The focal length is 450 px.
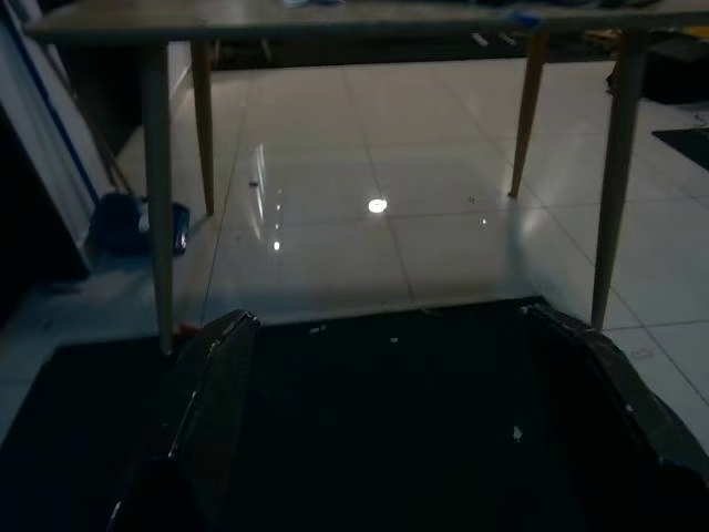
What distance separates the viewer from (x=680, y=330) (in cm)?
113.0

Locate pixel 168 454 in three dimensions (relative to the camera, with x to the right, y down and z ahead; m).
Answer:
(-0.028, 0.029, 0.067)

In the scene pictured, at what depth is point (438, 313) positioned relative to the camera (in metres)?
1.174

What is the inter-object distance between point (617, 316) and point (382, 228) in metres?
0.706

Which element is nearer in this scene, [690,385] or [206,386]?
[206,386]

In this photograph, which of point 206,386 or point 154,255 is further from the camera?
point 154,255

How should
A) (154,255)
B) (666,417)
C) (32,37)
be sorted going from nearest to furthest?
1. (666,417)
2. (32,37)
3. (154,255)

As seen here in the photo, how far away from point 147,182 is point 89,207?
58.6 centimetres

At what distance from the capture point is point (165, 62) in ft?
2.582

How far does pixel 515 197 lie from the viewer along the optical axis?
5.273 ft

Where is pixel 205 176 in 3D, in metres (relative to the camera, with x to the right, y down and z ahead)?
(-0.479, -0.268, 1.416)

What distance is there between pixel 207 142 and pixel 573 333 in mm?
1371

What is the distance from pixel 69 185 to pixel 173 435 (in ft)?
4.595

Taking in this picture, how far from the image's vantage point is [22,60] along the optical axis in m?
1.082

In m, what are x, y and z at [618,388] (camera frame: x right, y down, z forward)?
(0.043, 0.021, 0.075)

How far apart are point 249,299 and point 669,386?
1.019m

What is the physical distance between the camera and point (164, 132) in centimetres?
83.3

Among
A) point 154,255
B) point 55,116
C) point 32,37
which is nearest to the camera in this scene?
point 32,37

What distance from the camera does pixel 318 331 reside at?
1.124 m

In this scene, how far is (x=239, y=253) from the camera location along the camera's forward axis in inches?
54.07

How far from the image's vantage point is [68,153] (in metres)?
1.228

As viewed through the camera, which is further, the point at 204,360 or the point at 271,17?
the point at 271,17

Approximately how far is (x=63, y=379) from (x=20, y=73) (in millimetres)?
720
